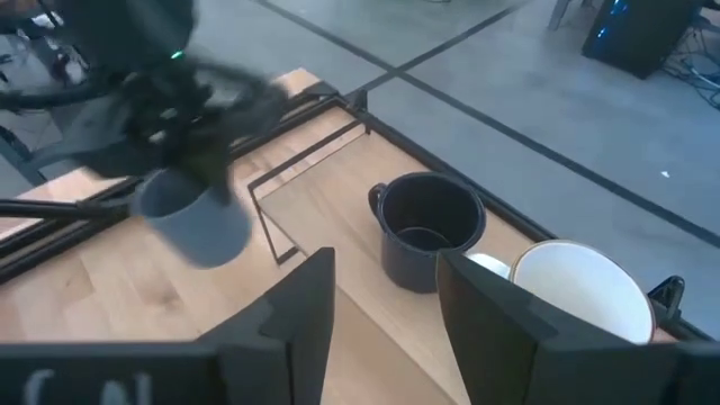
Operator: Quick one: depth of the point at 309,212, in cm? Tell me briefly.
Robot: Somewhere near 45.7 cm.
Operator: If I'm looking through this camera, how far away is the point at 593,306, in cm? Tell me briefly.
Robot: Around 25.6 cm.
Operator: Say which is nearer to the lens: the point at 590,299 or the point at 420,277. Answer in a sentence.
Robot: It's the point at 590,299.
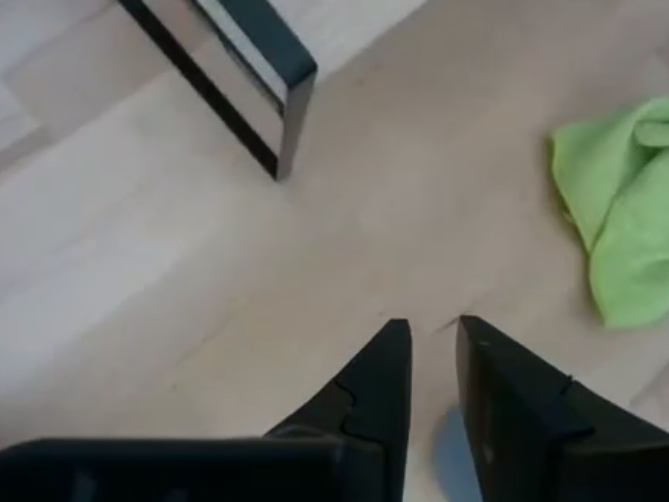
Operator: Quick one: depth of the point at 518,208, in cm? Tell me briefly.
Robot: Somewhere near 34.0 cm.
Operator: If I'm looking through this camera, how far away is the point at 660,28, in cm? Tell me briefly.
Robot: Around 35.9 cm.
